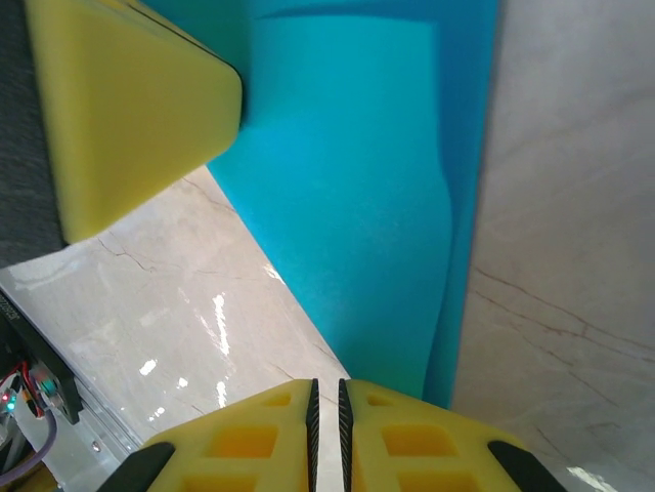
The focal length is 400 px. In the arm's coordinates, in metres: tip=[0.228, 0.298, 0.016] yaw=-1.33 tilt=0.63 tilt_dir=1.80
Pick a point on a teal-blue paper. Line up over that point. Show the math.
Teal-blue paper: pixel (349, 171)
Going straight down, the gripper lands at: (347, 379)
Gap right in the picture ≈ 0.001 m
Gap up in the picture ≈ 0.052 m
Picture right, in the arm's axes = (cos(yaw), sin(yaw)) = (cos(-1.33), sin(-1.33)) = (0.238, -0.971)
Picture up, in the arm's axes = (-sin(yaw), cos(yaw)) = (0.971, 0.238)
Move = gap right · picture right + gap up · picture up = 0.001 · (0.238, -0.971) + 0.052 · (0.971, 0.238) = (0.051, 0.011) m
Target = tip + move = (0.228, 0.298) + (0.051, 0.011) = (0.279, 0.309) m
Distance to move = √(0.051² + 0.011²) = 0.052 m
Lined up already (within 0.02 m)? 0.052 ≥ 0.02, so no
